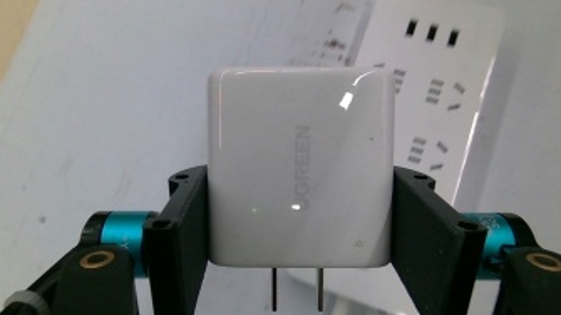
Measure the width of the white wall charger at (300, 143) from the image. Give it in millimeters. Use a full sentence.
Edge to edge, the white wall charger at (300, 143) spans 49 mm.
Kindly provide the distance between the power strip at (432, 36) and the white wall charger at (300, 143). Give it in millimeters. Use a full sentence.
Between the power strip at (432, 36) and the white wall charger at (300, 143), the distance is 209 mm.
Where along the depth axis is the white wall charger at (300, 143), counting from the camera? Give it in millimeters. Use a full sentence.
From the viewpoint of this photo, the white wall charger at (300, 143) is 97 mm away.
I'd like the distance from the camera to the power strip at (432, 36). Give it in millimeters. Use a full sentence.
In this image, the depth of the power strip at (432, 36) is roughly 249 mm.
